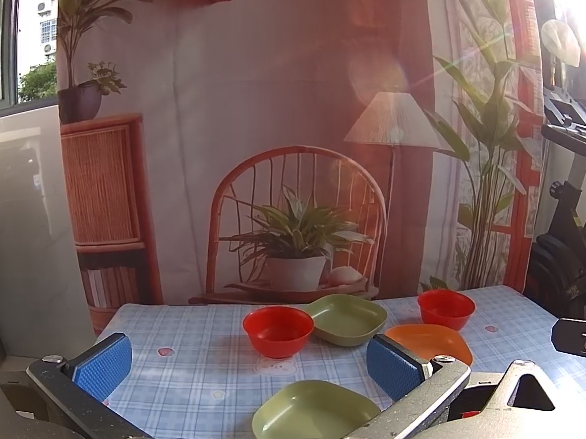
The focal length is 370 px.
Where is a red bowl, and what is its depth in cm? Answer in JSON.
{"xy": [277, 330], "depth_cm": 63.4}
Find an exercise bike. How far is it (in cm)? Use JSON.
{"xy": [564, 279], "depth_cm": 76.3}
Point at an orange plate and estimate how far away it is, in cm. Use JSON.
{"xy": [429, 342], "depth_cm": 56.2}
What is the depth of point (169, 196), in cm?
77.6
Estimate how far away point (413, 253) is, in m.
0.84
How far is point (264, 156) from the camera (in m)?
0.75
